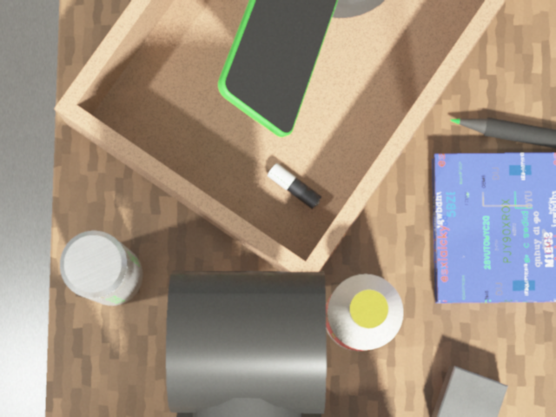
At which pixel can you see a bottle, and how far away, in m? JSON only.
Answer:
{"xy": [363, 313], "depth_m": 1.046}

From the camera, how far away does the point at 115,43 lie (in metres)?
1.14

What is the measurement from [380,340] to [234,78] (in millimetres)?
239

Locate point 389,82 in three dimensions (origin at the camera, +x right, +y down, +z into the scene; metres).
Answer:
(0.100, -0.113, 1.213)

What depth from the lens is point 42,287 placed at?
81.15 inches

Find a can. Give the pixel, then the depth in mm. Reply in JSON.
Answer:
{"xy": [101, 268], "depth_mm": 1062}

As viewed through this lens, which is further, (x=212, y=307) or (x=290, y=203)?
(x=290, y=203)

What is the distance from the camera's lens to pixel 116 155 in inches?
46.36

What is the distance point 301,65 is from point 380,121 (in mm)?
119

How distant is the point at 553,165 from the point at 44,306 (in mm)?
1075

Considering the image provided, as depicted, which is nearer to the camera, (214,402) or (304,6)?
(214,402)

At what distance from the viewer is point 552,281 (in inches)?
46.06

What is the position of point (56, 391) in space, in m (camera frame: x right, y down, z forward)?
(-0.193, 0.160, 1.183)

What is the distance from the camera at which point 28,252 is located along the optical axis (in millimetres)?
2068

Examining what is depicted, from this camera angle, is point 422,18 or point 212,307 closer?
point 212,307

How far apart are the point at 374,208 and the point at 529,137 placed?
0.15 meters

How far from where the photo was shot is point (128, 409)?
3.876 feet

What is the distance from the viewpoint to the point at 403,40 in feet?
4.00

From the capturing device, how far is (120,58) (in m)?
1.18
